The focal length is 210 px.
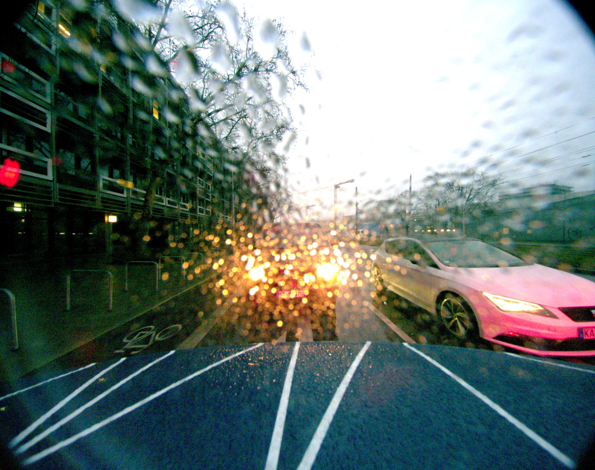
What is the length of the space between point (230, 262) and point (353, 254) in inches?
345

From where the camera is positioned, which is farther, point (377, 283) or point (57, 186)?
point (57, 186)

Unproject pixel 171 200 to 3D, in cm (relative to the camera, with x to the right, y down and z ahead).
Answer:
(-1342, -385, 2208)

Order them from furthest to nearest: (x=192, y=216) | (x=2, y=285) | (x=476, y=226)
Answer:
(x=476, y=226) > (x=192, y=216) > (x=2, y=285)

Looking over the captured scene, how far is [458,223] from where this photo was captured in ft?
213

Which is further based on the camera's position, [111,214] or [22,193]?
[111,214]

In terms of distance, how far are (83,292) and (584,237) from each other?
52.8 meters

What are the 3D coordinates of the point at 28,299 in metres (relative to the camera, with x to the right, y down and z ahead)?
(-7.12, 1.64, 5.51)

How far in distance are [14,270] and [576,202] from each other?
2289 inches

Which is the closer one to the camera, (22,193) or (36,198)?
(22,193)

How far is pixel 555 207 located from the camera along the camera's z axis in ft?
109

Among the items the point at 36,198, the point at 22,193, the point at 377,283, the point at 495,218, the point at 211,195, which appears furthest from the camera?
the point at 495,218

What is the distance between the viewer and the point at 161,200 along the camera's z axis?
72.5 feet

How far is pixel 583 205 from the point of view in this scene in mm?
29817

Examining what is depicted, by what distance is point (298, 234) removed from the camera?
5.76 meters

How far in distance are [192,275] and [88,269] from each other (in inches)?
215

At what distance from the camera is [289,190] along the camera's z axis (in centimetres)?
6385

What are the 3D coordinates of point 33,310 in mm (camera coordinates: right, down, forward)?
(-6001, 1660, 4726)

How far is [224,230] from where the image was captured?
1714 inches

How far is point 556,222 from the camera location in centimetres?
3317

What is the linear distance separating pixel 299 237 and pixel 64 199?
47.8 ft

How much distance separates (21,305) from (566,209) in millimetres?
54909

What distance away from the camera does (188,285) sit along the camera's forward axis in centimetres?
736
